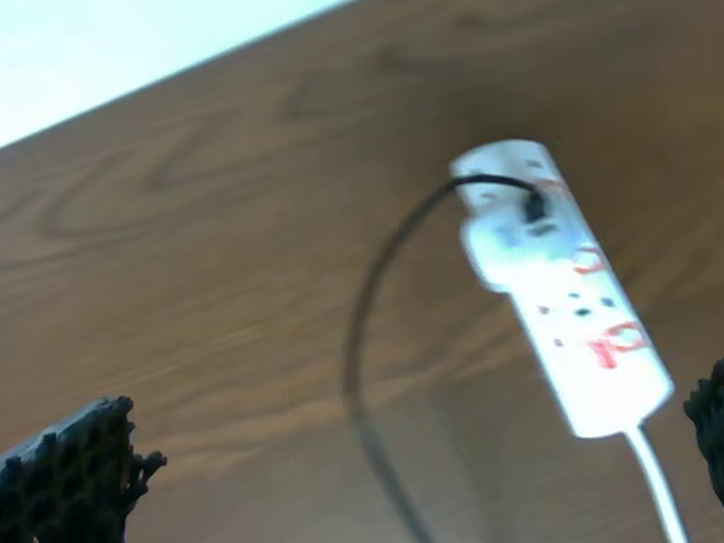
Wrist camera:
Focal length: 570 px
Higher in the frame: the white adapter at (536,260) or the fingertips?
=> the white adapter at (536,260)
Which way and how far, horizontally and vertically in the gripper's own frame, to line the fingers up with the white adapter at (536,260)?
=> 0.087 metres to the right and 0.096 metres down
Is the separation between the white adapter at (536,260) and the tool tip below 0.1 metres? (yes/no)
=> no
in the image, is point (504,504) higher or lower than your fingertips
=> lower
